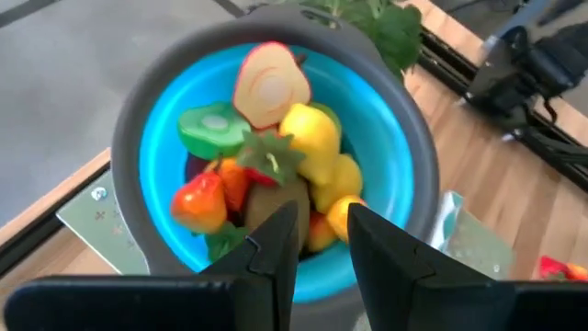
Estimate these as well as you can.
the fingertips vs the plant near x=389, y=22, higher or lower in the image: lower
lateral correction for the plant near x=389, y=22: right
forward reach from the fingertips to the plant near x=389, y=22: 20 centimetres
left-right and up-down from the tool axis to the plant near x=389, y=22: 7 centimetres to the right / 9 centimetres up
